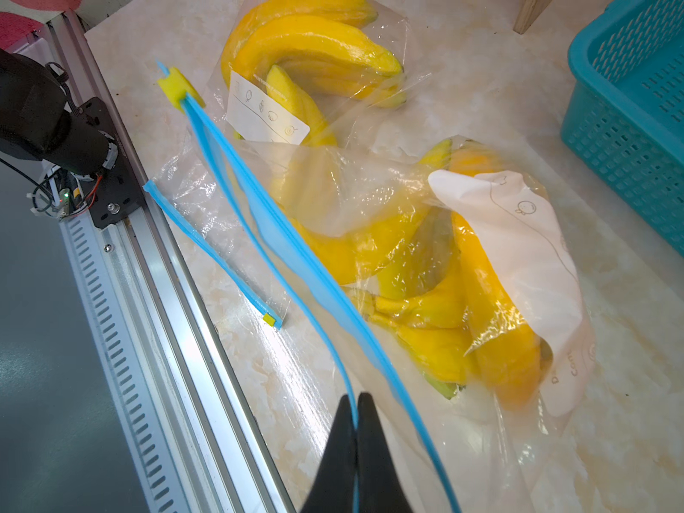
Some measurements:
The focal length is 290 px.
Seen from the camera, is the motion right or left when the hand shifts sideways from where the banana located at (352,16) is to where the blue zip strip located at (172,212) is?
1) left
2) right
1
Tapping the blue zip strip on its left edge sends it which way, toward the centre or away from the centre of the image?
1) toward the centre
2) away from the centre
1
If you slide a card upward over the picture from the bottom, which of the banana or the blue zip strip disappears later?
1) the blue zip strip
2) the banana
2
